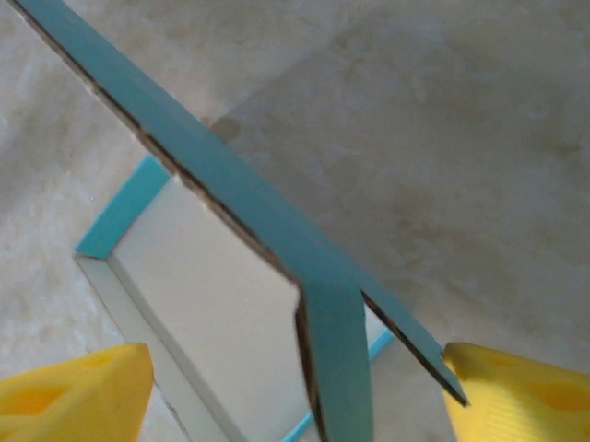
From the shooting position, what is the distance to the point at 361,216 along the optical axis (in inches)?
8.64

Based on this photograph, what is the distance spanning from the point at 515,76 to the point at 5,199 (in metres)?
0.436

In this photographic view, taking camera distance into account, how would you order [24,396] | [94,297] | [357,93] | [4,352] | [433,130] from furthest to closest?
[4,352]
[94,297]
[357,93]
[433,130]
[24,396]

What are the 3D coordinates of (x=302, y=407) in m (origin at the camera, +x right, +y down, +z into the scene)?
(0.004, 0.105, 0.206)

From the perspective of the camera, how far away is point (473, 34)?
219 millimetres

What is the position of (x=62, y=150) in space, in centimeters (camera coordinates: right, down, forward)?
(-21.7, -6.9, 33.4)

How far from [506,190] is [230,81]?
0.677ft

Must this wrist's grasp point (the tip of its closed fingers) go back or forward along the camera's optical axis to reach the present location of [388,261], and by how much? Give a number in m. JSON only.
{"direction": "forward", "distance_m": 0.115}

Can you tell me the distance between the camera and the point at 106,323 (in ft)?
0.887

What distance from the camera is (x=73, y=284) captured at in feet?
0.955

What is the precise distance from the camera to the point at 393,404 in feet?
0.625

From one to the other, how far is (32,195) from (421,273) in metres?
0.346

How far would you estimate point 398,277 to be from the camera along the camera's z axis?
204 mm

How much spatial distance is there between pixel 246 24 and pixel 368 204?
182 millimetres

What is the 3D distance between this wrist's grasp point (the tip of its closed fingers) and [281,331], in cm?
13.1

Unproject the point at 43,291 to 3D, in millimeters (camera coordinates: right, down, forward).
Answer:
(-211, 56, 301)

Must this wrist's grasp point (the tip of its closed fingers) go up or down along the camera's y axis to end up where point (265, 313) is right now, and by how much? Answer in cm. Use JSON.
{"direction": "down", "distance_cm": 2.0}

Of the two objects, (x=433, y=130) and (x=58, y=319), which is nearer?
(x=433, y=130)

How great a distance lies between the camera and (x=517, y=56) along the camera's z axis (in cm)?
20.7

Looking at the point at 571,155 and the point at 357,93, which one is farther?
the point at 357,93

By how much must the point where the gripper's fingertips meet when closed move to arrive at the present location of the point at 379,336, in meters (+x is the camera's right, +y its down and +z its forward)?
(0.046, 0.026, 0.106)

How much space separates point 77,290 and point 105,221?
0.211 ft

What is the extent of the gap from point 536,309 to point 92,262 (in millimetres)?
303

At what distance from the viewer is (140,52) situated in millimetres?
325

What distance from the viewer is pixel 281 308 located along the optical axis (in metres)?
0.224

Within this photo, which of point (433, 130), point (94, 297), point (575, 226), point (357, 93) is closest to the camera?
point (575, 226)
